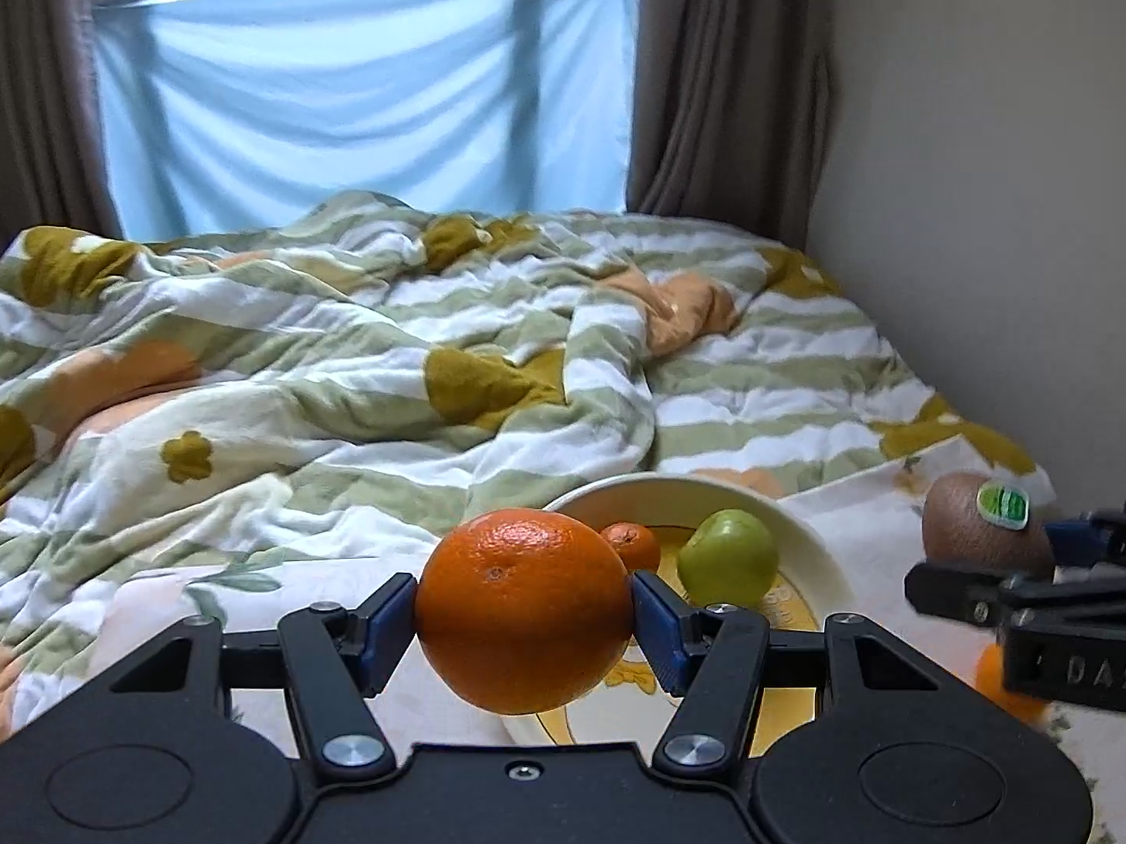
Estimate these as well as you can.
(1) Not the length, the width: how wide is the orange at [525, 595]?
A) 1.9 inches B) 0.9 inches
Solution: A) 1.9 inches
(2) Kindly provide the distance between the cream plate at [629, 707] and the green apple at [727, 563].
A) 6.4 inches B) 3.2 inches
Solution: B) 3.2 inches
